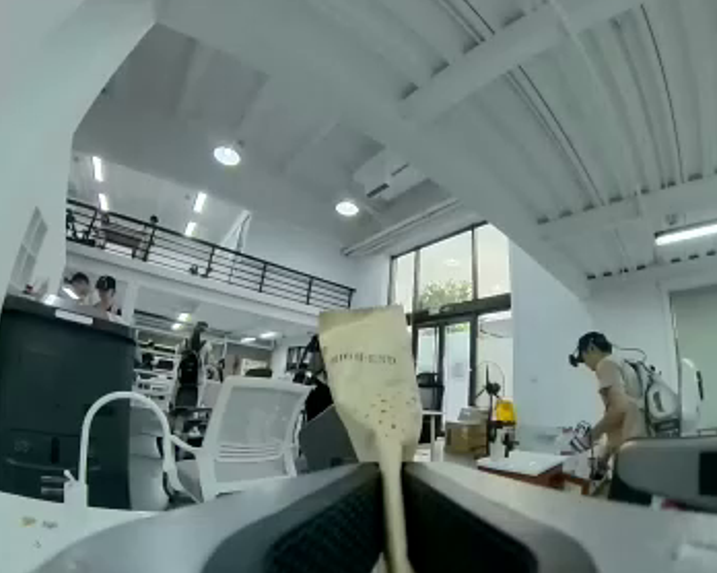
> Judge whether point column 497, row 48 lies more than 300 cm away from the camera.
No.
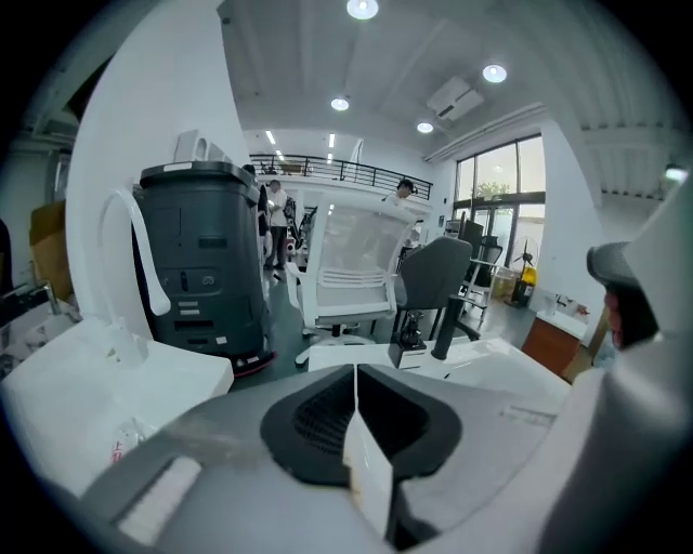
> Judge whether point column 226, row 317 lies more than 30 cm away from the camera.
Yes.
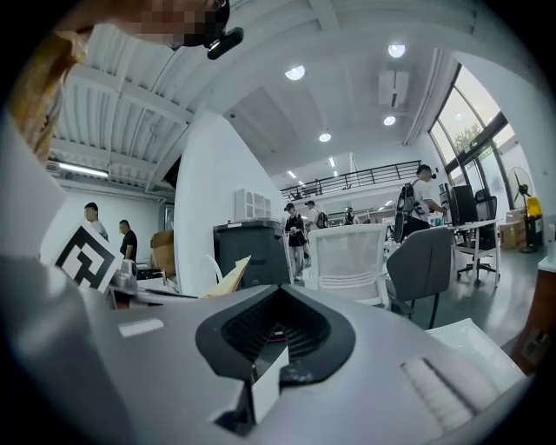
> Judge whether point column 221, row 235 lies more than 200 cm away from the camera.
No.
